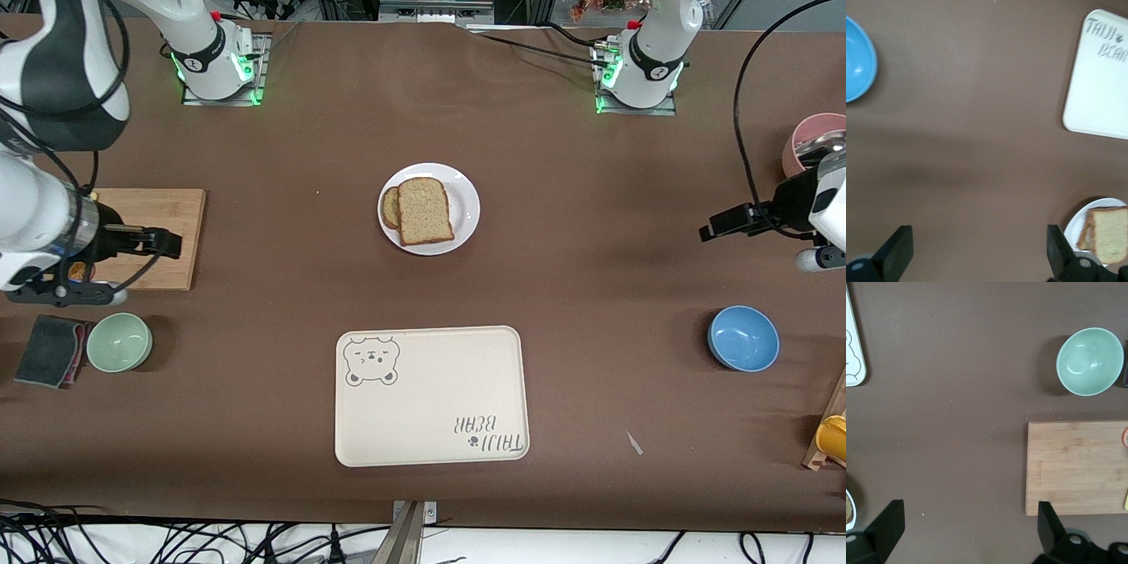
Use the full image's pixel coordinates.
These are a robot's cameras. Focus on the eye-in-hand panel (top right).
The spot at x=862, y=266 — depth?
The spot at x=862, y=266 sits about 10.4 centimeters away.
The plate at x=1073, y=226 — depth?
The plate at x=1073, y=226 sits about 57.9 centimeters away.
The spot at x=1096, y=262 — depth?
The spot at x=1096, y=262 sits about 10.2 centimeters away.
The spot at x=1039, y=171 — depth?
The spot at x=1039, y=171 sits about 53.0 centimeters away.
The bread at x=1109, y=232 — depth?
The bread at x=1109, y=232 sits about 56.0 centimeters away.
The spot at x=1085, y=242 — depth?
The spot at x=1085, y=242 sits about 59.2 centimeters away.
